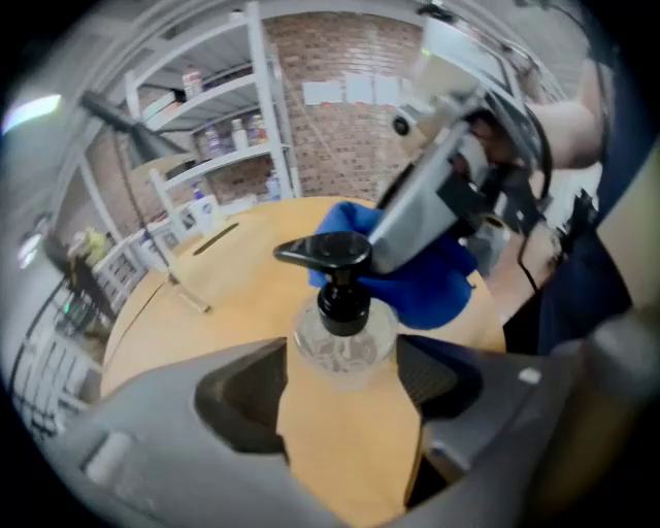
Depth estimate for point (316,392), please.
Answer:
The distance from the camera to point (316,392) is 0.135 m.
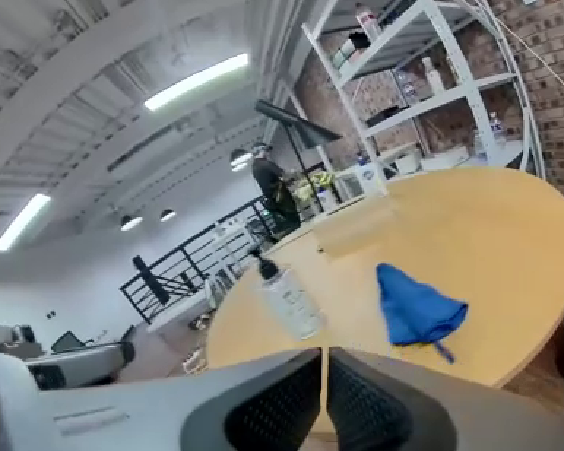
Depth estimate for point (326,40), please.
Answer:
The distance from the camera to point (326,40) is 2.030 m.
